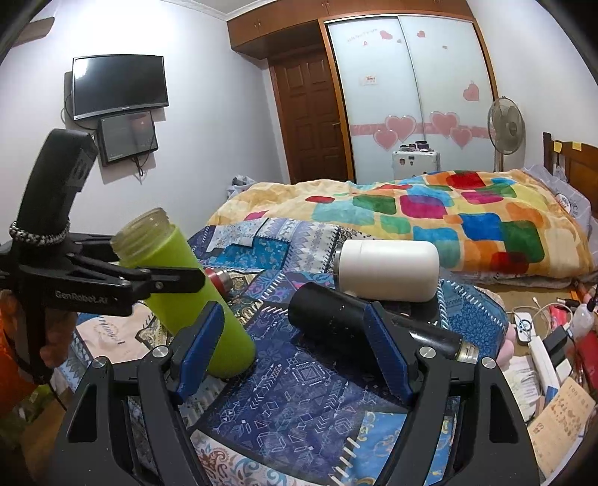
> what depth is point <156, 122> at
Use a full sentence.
From the viewpoint of this photo, point <156, 122> is 121.9 cm away.
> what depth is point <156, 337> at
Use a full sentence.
From the viewpoint of this photo, point <156, 337> is 29.3 cm away.
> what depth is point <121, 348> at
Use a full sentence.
From the viewpoint of this photo, point <121, 348> is 27.3 cm away.
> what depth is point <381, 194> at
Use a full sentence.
From the viewpoint of this photo, point <381, 194> is 76.2 cm away.
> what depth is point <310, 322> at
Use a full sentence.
From the viewpoint of this photo, point <310, 322> is 23.6 cm away.
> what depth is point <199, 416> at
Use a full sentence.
From the viewpoint of this photo, point <199, 416> is 17.7 cm away.
